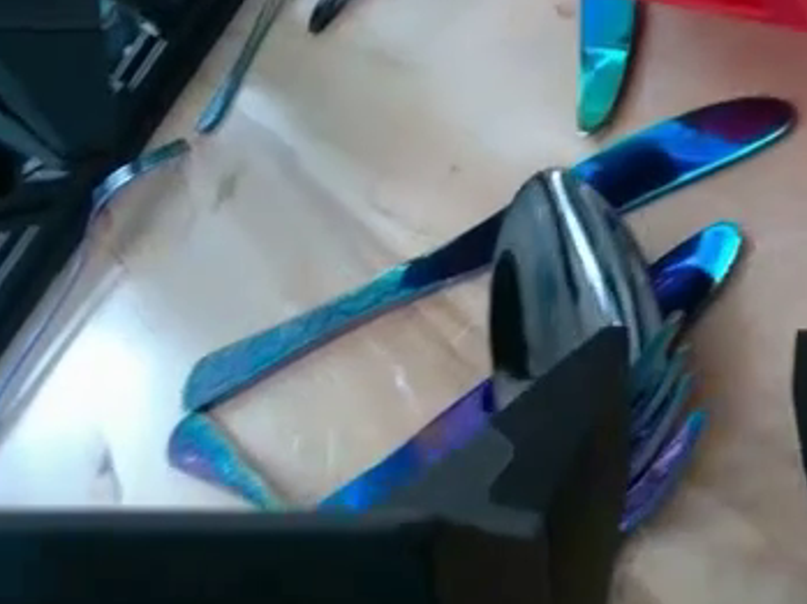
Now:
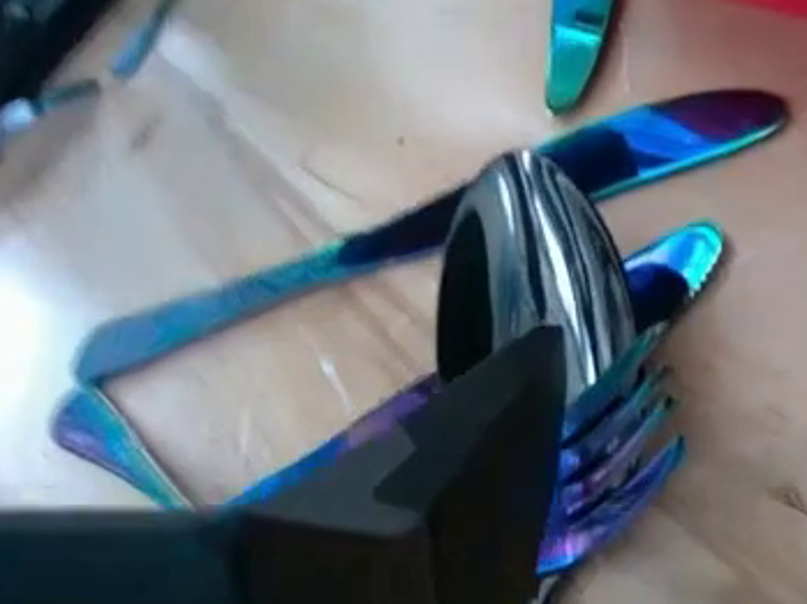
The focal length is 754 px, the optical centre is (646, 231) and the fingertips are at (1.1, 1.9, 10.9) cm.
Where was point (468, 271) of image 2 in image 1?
[513, 283]
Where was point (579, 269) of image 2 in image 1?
[609, 273]
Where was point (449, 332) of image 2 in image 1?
[502, 339]
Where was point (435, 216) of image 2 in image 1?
[484, 235]
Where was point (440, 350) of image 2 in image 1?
[495, 356]
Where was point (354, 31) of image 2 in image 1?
[407, 73]
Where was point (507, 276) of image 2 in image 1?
[547, 284]
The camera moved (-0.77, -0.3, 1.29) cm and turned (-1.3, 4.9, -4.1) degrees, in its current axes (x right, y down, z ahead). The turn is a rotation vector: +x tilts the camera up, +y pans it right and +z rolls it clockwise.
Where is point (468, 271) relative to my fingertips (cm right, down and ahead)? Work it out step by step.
Same point in image 1: (513, 283)
Lens distortion: small
With the camera's turn undone = (513, 283) rotated by (1.3, -4.9, 4.1) degrees = (443, 255)
Shift in x = 443 - 468 = -25 px
Pixels from centre = 443 - 646 = -203 px
Depth = (focal length * move right - pixels from centre * move ahead) / shift = (754 * (-0.77) - (-203) * 1.29) / (-25) = (-580.58 - (-261.87)) / (-25) = -318.71 / (-25) = 12.7 cm
Right of the camera = (x - centre x) * depth / focal length = (468 - 646) * 12.7 / 754 = -3.0 cm
Down from the camera = (y - centre y) * depth / focal length = (271 - 231) * 12.7 / 754 = 0.7 cm
From the fingertips = (right, down, depth) - fingertips = (-3.0, 0.7, 12.7) - (1.1, 1.9, 10.9) = (-4.1, -1.2, 1.8) cm
Would closing now pinch that exact spot? no
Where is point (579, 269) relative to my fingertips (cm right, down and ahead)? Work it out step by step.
Same point in image 1: (609, 273)
Lens distortion: small
With the camera's turn undone = (609, 273) rotated by (1.3, -4.9, 4.1) degrees = (542, 251)
Shift in x = 542 - 579 = -37 px
Pixels from centre = 542 - 646 = -104 px
Depth = (focal length * move right - pixels from centre * move ahead) / shift = (754 * (-0.77) - (-104) * 1.29) / (-37) = (-580.58 - (-134.16)) / (-37) = -446.42 / (-37) = 12.1 cm
Right of the camera = (x - centre x) * depth / focal length = (579 - 646) * 12.1 / 754 = -1.1 cm
Down from the camera = (y - centre y) * depth / focal length = (269 - 231) * 12.1 / 754 = 0.6 cm
From the fingertips = (right, down, depth) - fingertips = (-1.1, 0.6, 12.1) - (1.1, 1.9, 10.9) = (-2.2, -1.3, 1.2) cm
Would closing now pinch that exact spot? no
